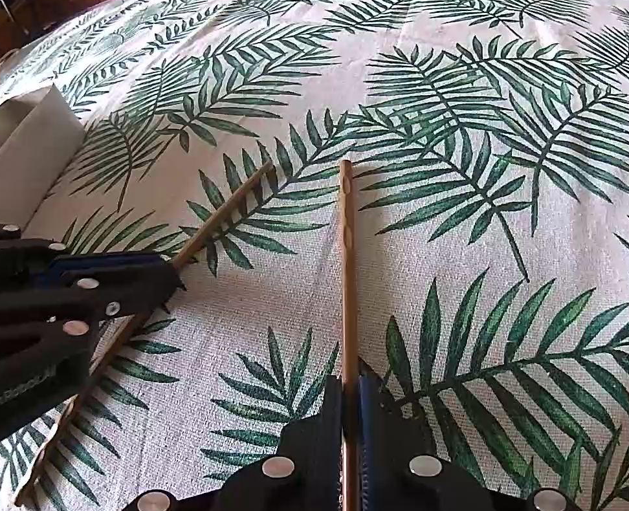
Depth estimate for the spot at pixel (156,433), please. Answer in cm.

Roughly 13.1 cm.

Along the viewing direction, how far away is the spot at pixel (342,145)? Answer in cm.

Roughly 19.4 cm.

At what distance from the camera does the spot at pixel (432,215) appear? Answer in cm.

Roughly 15.9 cm.

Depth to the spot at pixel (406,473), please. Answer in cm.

Roughly 7.4 cm.

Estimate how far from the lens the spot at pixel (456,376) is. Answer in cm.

Roughly 12.1 cm.

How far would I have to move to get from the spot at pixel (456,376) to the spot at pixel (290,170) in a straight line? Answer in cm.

Roughly 12.1 cm.

